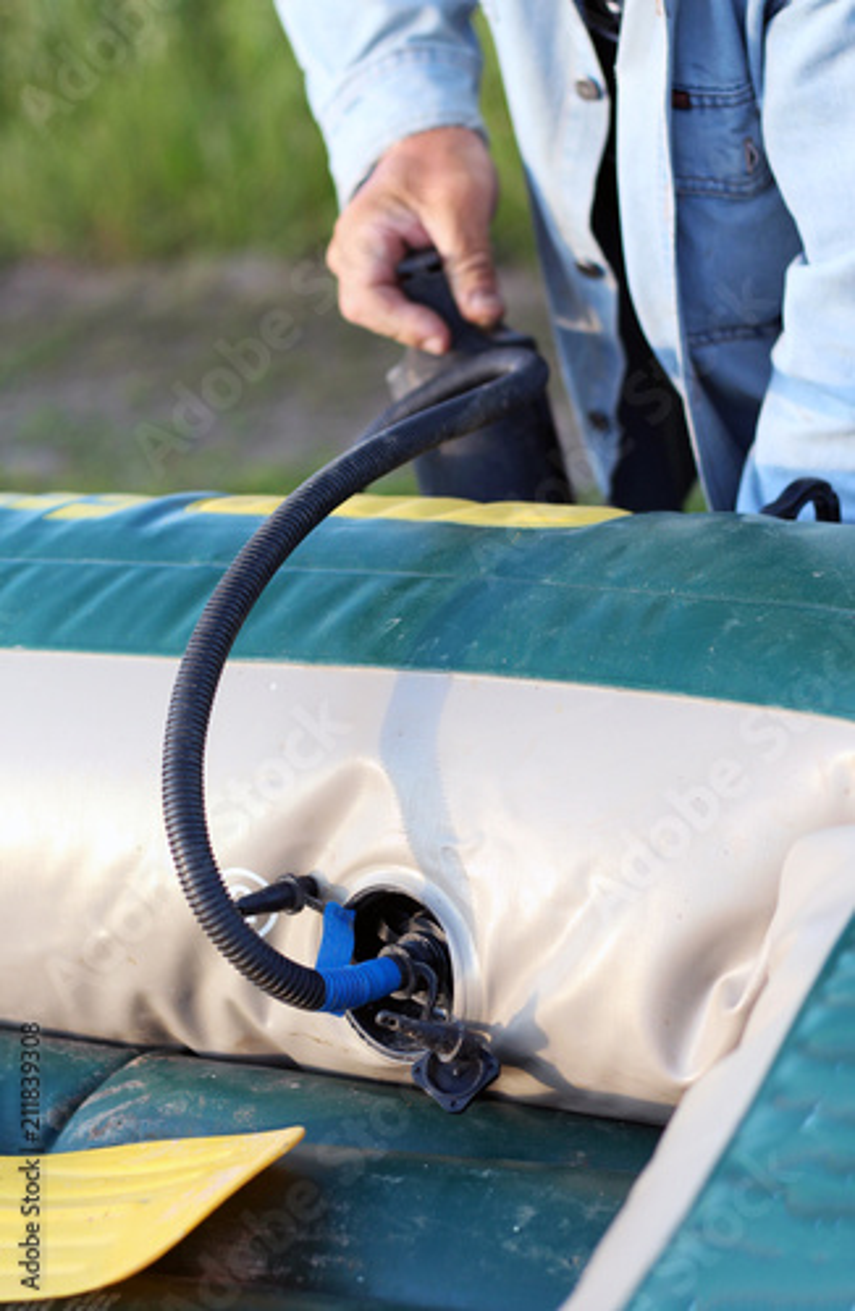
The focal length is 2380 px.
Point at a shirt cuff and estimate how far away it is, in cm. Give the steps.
Position in the image: (397, 108)
Edges: (329, 150), (478, 58)
Span in pixels = √((478 − 329)² + (150 − 58)²) = 175 px
True span ≈ 11.0 cm
Depth = focal length × true span / span in pixels = 2380 × 11.0 / 175 = 149.6 cm
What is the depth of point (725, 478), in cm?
139.3
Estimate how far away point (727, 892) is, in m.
1.01
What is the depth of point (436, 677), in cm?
107.4
